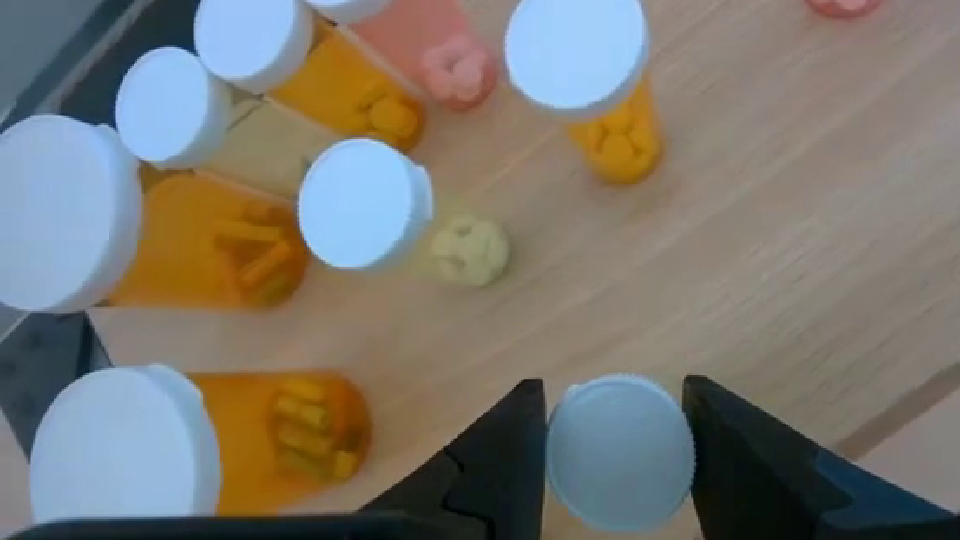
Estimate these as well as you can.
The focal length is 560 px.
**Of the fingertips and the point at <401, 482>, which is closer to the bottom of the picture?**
The point at <401, 482> is closer to the bottom edge than the fingertips.

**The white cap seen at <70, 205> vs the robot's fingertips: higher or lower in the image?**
In the image, the white cap seen at <70, 205> appears higher than the robot's fingertips.

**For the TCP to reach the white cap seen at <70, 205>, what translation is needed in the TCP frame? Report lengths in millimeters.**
The white cap seen at <70, 205> is 118 mm to the left, 34 mm up and 26 mm forward.

